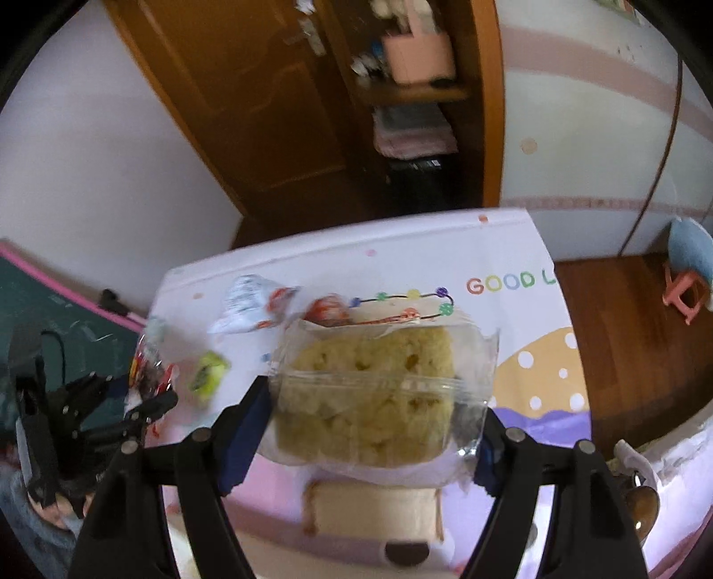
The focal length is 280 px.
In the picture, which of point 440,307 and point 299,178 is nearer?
point 440,307

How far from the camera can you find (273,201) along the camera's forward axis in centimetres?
148.8

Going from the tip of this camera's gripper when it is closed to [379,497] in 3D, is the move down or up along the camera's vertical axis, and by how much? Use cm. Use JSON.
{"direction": "down", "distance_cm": 12.6}

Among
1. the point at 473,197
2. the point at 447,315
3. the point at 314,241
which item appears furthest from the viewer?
the point at 473,197

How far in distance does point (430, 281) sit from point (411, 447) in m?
0.236

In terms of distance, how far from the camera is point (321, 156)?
4.084 ft

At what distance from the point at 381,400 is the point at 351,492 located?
0.172 m

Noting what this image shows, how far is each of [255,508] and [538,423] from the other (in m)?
0.297

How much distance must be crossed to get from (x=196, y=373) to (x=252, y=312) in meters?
0.155

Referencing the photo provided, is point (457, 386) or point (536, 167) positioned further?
point (536, 167)

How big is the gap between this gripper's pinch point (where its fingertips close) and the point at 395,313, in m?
0.166

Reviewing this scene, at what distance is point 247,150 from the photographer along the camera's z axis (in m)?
1.175

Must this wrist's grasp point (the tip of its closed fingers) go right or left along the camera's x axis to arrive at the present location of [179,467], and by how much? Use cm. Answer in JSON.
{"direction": "left", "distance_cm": 5.1}

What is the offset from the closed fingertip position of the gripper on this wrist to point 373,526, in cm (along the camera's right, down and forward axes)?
(1.3, 15.1, 4.8)

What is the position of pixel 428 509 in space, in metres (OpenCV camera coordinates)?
(0.059, 0.167, 0.174)

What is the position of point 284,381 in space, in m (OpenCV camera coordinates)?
(-0.029, 0.030, 0.104)

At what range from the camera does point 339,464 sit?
0.086 meters

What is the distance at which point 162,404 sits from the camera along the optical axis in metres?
0.173

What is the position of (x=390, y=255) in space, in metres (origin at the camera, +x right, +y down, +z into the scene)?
(0.041, -0.063, 0.328)

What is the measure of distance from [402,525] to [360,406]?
0.571 ft

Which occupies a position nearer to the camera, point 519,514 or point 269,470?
point 519,514

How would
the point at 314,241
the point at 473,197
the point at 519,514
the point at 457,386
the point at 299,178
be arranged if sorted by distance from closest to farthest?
1. the point at 519,514
2. the point at 457,386
3. the point at 314,241
4. the point at 473,197
5. the point at 299,178

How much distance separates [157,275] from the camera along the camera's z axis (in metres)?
0.936

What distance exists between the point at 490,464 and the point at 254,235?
64.24 inches

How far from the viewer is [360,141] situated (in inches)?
45.91

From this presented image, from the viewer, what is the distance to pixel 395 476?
3.23 inches

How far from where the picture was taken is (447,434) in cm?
7.9
